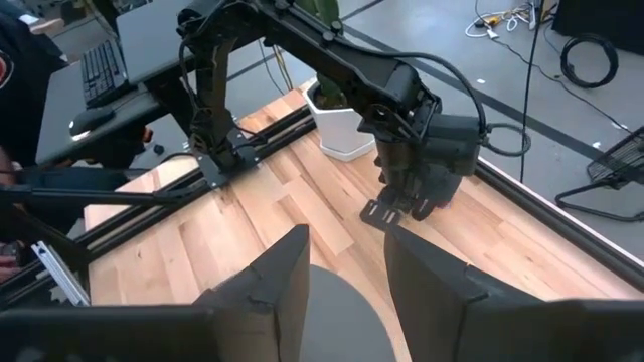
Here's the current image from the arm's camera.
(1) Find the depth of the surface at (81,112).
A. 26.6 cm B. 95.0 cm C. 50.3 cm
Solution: B
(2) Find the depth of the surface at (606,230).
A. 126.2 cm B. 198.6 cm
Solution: A
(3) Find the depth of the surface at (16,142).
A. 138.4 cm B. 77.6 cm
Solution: A
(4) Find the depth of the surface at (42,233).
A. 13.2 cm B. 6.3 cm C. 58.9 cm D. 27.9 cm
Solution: C
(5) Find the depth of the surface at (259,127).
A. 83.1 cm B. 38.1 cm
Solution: A
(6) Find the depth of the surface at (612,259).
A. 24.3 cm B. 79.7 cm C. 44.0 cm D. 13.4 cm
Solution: C
